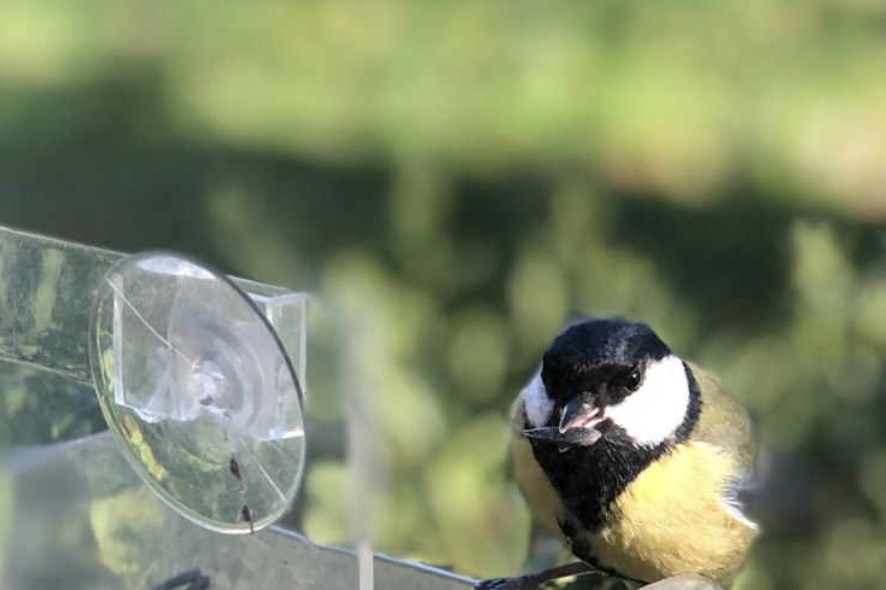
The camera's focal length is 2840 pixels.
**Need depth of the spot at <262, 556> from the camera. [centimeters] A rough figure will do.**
It's about 46 centimeters away.

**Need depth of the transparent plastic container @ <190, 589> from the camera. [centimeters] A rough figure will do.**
It's about 47 centimeters away.

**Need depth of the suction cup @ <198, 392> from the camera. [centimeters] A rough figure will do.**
It's about 40 centimeters away.

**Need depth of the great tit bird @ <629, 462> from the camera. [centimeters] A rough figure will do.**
It's about 49 centimeters away.

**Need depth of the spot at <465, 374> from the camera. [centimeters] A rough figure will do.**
It's about 64 centimeters away.

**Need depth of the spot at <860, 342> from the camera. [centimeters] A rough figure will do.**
It's about 63 centimeters away.

